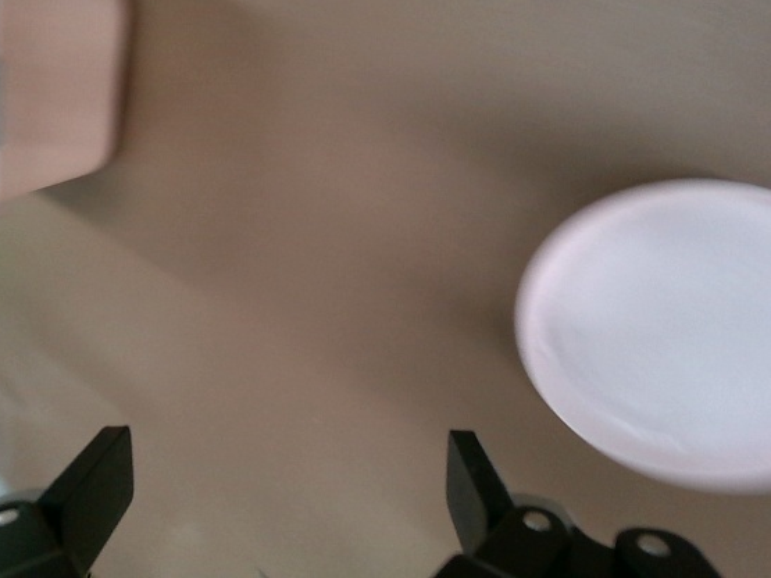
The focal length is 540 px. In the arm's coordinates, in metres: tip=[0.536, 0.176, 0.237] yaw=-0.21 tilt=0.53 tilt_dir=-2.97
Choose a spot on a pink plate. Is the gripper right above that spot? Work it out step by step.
Pink plate: at (674, 329)
Spot straight below the gripper: (478, 239)
Offset right in the image ≈ 0.121 m
Offset up in the image ≈ -0.040 m
Image right, in the arm's axes = (cos(yaw), sin(yaw)) = (cos(-0.21), sin(-0.21)) = (0.978, -0.208)
Image up, in the arm's axes = (-sin(yaw), cos(yaw)) = (0.208, 0.978)
Move = offset right × image right + offset up × image up = 0.121 × (0.978, -0.208) + (-0.040) × (0.208, 0.978) = (0.110, -0.064) m
Target = tip + move = (0.536, 0.176) + (0.110, -0.064) = (0.646, 0.112) m
Length of the move = √(0.110² + (-0.064)²) = 0.127 m
Lined up (within 0.02 m)? 0.127 ≥ 0.02, so no
